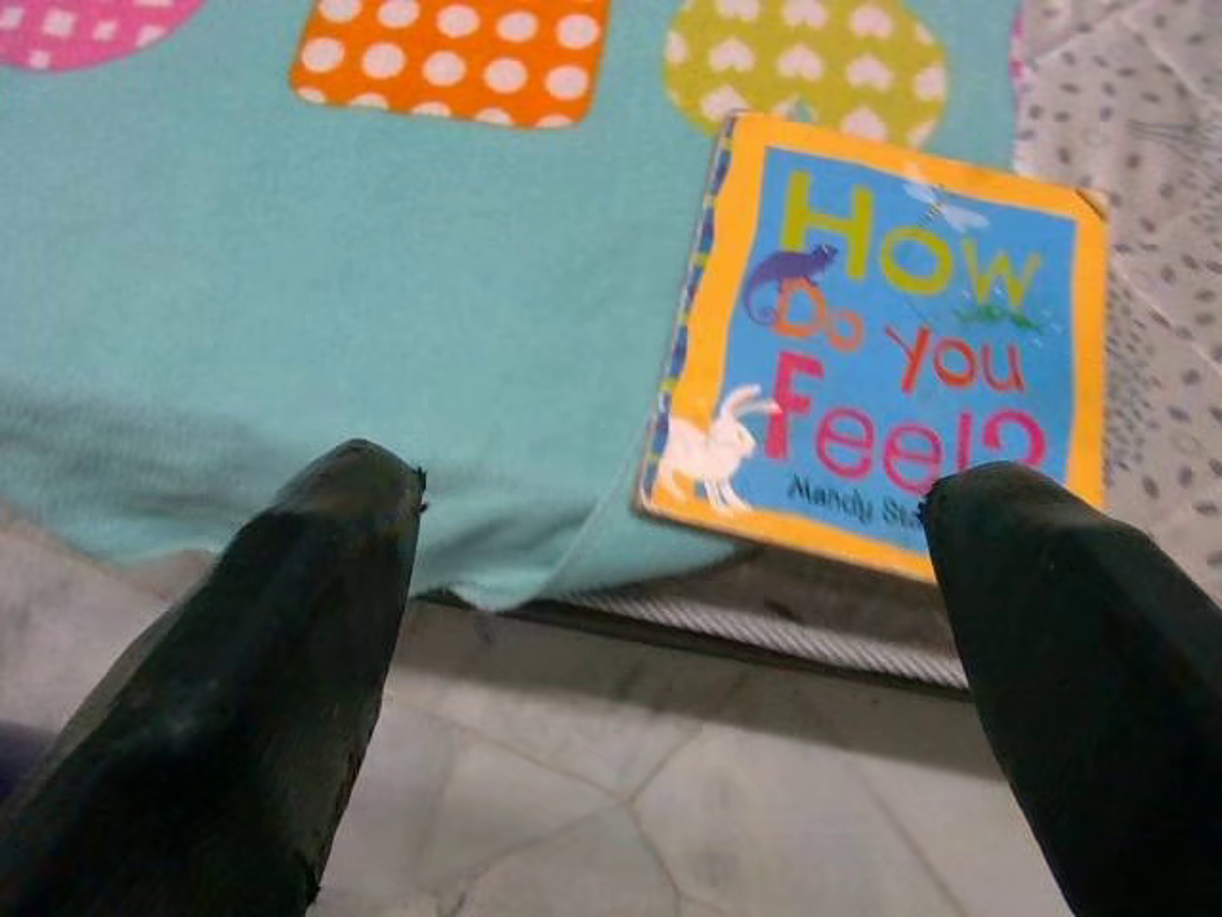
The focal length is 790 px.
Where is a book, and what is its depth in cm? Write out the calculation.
Pixel: (890, 342)
Edges: (681, 309), (1101, 411)
Apparent span = sqrt((1101 - 681)^2 + (411 - 309)^2) = 432 px
True span: about 14.4 cm
Distance from the camera = focal length * true span / apparent span = 790 * 14.4 / 432 = 26.3 cm
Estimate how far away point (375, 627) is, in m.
0.082
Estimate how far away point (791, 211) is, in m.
0.276
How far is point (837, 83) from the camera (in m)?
0.301
